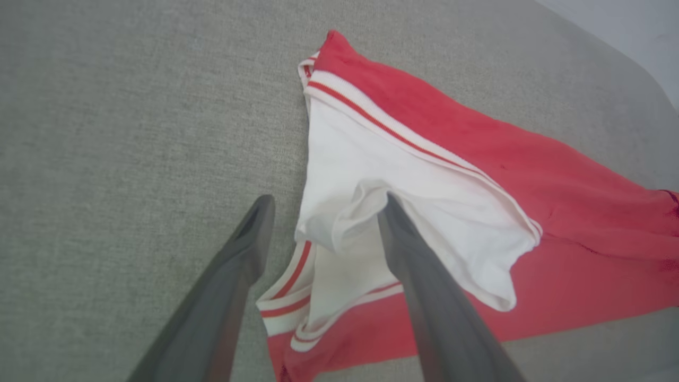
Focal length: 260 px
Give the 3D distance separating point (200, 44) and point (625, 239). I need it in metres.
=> around 0.380 m
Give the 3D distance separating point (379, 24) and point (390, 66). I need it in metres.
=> around 0.044 m
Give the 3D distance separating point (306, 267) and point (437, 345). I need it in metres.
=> around 0.093 m
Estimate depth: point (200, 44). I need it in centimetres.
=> around 15.7 cm
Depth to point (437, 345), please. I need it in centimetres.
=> around 5.6 cm
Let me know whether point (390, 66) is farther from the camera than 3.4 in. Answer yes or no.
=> yes
